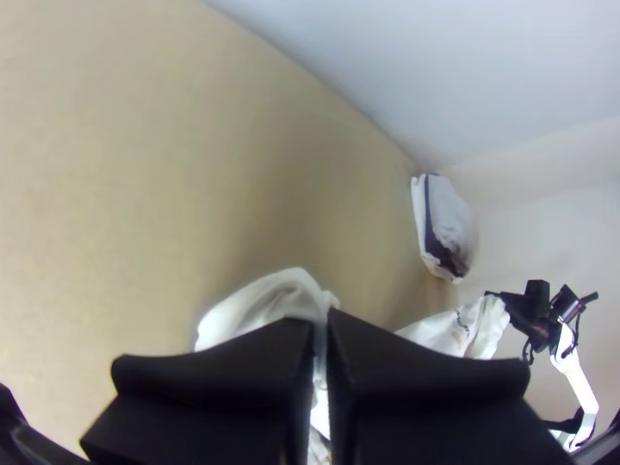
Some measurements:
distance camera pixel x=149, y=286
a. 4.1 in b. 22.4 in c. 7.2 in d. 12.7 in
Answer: c
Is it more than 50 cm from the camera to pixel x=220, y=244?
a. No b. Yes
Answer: a
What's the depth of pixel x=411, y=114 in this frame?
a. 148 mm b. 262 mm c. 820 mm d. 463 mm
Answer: c
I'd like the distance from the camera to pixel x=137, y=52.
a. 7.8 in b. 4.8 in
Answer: a
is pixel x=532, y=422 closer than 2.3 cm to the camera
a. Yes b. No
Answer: b
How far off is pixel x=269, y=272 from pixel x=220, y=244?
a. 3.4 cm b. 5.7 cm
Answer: b
